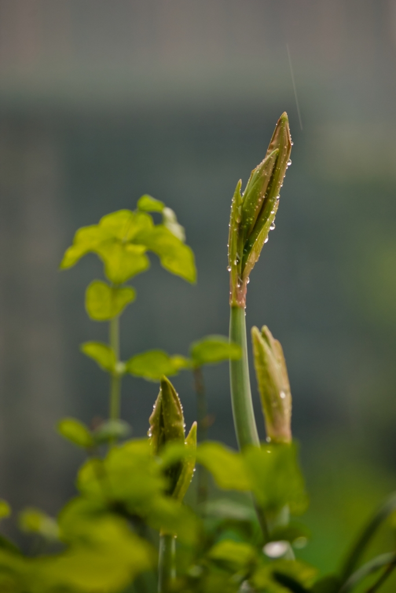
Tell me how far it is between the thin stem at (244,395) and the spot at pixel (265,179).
Looks like 98 millimeters.
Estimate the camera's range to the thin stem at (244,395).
It's about 305 millimeters away.
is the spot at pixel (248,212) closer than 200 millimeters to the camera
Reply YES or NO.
NO
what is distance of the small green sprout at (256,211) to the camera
Approximately 315 millimeters.
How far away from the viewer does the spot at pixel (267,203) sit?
317 millimeters or so.
